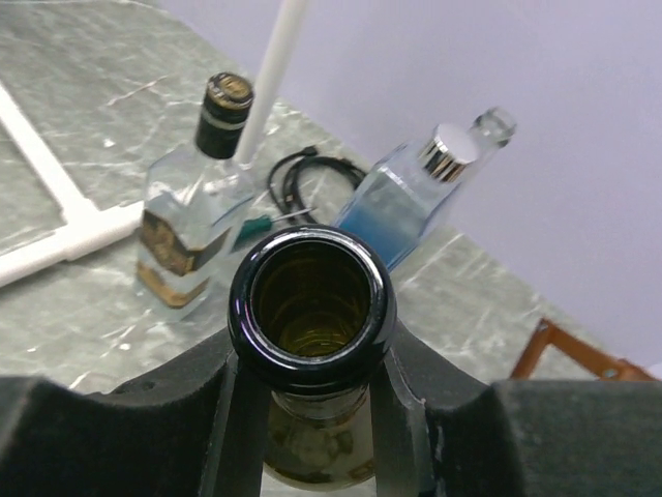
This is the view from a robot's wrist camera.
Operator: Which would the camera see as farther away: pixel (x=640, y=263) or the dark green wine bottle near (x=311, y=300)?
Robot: Pixel (x=640, y=263) sits farther back.
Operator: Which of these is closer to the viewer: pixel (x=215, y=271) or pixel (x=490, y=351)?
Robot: I'd say pixel (x=215, y=271).
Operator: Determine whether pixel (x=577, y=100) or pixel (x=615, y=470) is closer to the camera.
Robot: Pixel (x=615, y=470) sits closer.
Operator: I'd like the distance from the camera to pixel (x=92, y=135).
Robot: Estimated at 54.6 cm.
